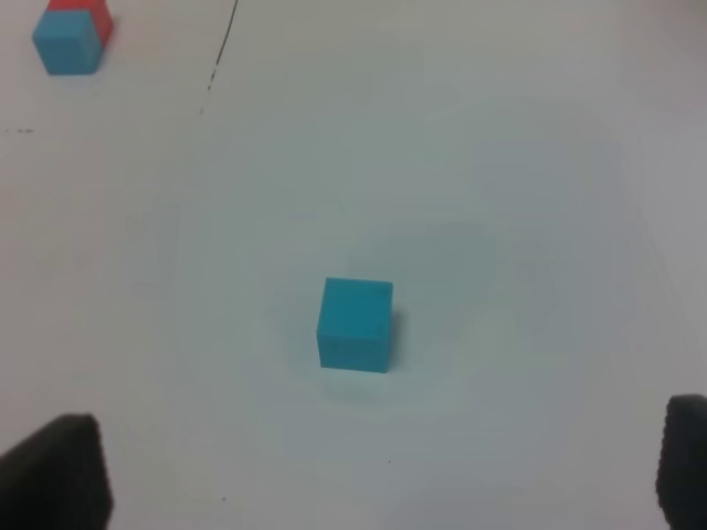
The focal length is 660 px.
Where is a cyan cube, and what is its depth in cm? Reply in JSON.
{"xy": [356, 324], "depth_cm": 39.6}
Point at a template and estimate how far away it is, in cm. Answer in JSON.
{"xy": [72, 34], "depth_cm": 59.0}
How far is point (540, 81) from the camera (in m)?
0.600
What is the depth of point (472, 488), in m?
0.371
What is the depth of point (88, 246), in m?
0.498
